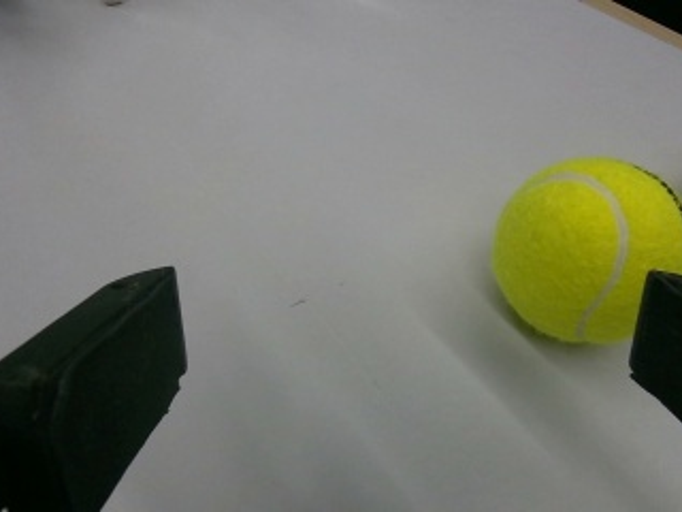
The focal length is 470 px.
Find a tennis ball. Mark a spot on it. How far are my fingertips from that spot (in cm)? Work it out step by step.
Where the fingertips would meet: pixel (404, 282), depth ≈ 11.2 cm
Tennis ball: pixel (595, 229), depth ≈ 13.9 cm
Ahead = object depth - fingertip depth = 13.9 - 11.2 = 2.7 cm
Right of the fingertips ≈ 6.0 cm
Down from the fingertips ≈ -1.4 cm
Total distance = √(ahead² + right² + down²) = √(2.7² + 6.0² + (-1.4)²) = 6.7 cm
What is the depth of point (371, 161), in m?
0.234
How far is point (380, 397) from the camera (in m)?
0.157
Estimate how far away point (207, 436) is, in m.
0.142
